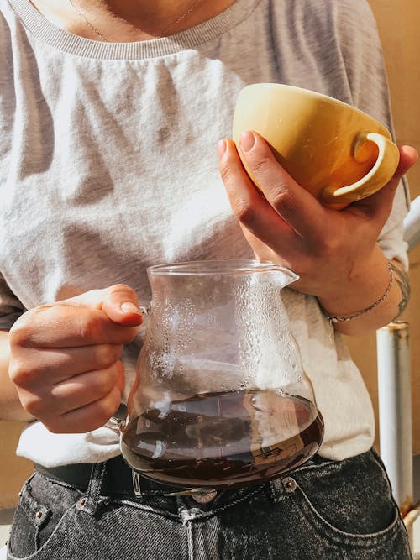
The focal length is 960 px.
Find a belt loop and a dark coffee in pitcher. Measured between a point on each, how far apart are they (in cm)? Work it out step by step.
Belt loop: pixel (93, 489), depth ≈ 71.9 cm
Dark coffee in pitcher: pixel (223, 437), depth ≈ 57.3 cm
Difference across the image ≈ 11.4 cm
Depth difference = 71.9 - 57.3 = 14.6 cm
Straight-line distance = sqrt(difference across the image^2 + depth difference^2) = sqrt(11.4^2 + 14.6^2) = 18.5 cm
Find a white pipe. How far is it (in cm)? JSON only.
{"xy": [396, 409], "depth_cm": 96.9}
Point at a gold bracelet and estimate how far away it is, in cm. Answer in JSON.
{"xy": [363, 311], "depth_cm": 72.1}
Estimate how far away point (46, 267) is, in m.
0.736
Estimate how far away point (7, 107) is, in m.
0.759
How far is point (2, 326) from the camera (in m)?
0.779
